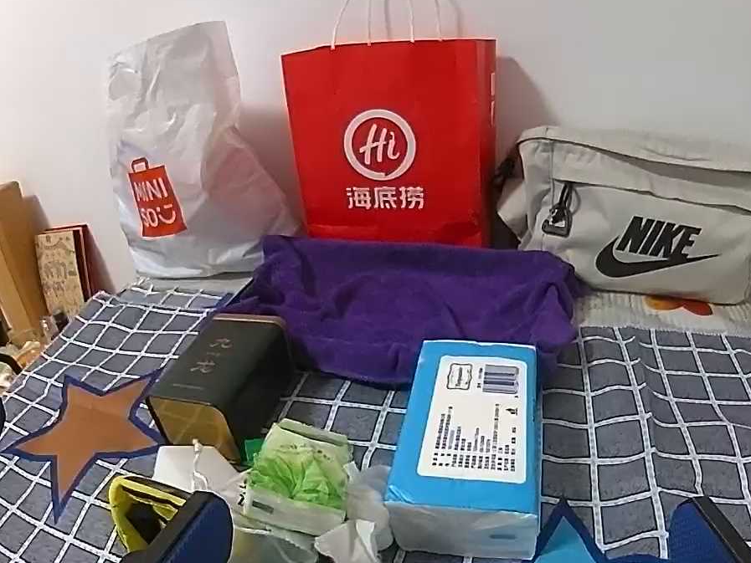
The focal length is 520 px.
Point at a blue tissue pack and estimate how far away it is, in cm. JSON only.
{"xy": [462, 491], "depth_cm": 28.6}
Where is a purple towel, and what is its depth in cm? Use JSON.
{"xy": [359, 306], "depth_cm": 55.0}
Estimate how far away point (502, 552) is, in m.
0.30
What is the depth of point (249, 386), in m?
0.38
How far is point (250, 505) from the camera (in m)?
0.24
